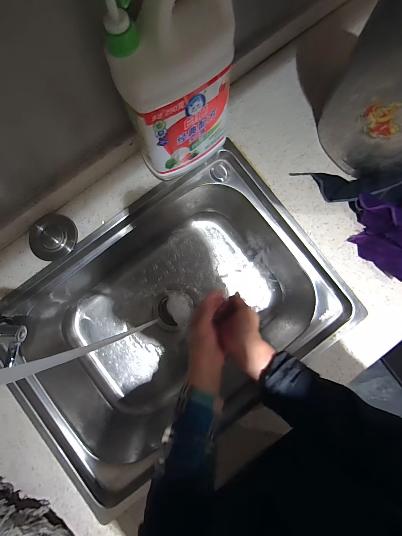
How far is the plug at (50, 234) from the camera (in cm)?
43.7
